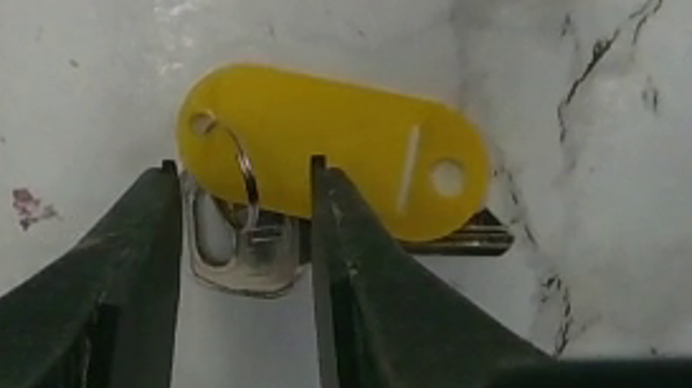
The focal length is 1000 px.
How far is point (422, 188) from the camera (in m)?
0.15
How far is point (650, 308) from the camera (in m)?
0.15
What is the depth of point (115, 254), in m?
0.11
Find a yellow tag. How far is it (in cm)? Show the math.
Position in the image: (414, 155)
Edges: (181, 118), (488, 185)
Size in pixels = √((488 - 181)² + (185 - 118)²) = 314 px
True size ≈ 4.9 cm
Distance = focal length × true size / size in pixels = 1000 × 4.9 / 314 = 15.6 cm
